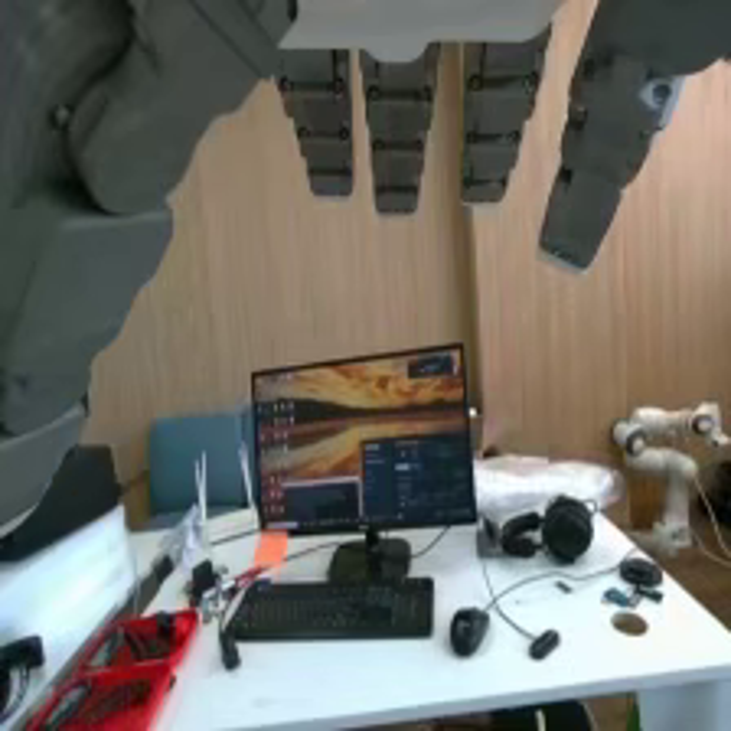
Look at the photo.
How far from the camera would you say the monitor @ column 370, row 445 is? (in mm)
1097
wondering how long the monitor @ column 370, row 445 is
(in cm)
53.0
